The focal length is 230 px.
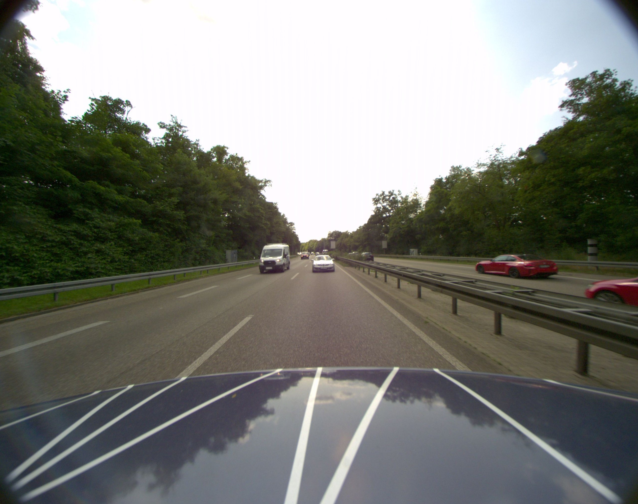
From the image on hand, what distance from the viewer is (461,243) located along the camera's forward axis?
32.2 m

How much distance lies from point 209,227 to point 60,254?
18341 millimetres

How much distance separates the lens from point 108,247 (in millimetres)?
11756

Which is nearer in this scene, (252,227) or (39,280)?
(39,280)

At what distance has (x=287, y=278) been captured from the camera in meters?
14.8

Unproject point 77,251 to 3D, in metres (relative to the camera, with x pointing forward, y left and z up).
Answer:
(10.77, 11.43, 0.04)

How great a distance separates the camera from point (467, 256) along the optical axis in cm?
3053

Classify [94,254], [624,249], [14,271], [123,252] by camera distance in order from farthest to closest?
1. [624,249]
2. [123,252]
3. [94,254]
4. [14,271]

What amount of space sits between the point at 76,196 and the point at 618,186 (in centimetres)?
3007

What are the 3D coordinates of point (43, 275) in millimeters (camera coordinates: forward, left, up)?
(8955, 10851, -937)

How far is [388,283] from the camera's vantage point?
38.6ft

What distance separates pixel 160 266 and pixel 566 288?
74.5ft

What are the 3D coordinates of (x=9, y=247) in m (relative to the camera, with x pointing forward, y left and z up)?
(8.59, 11.63, 0.18)

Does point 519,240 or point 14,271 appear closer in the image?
point 14,271

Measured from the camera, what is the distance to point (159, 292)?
1098cm

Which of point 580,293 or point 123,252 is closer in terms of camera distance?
point 580,293

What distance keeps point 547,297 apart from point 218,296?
13004 millimetres

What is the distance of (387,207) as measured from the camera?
62.6m

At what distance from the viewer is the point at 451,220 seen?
30.9m

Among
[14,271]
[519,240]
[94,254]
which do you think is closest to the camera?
[14,271]

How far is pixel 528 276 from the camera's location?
1228 cm

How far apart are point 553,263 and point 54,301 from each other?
2069 cm

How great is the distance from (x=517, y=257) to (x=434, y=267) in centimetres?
810
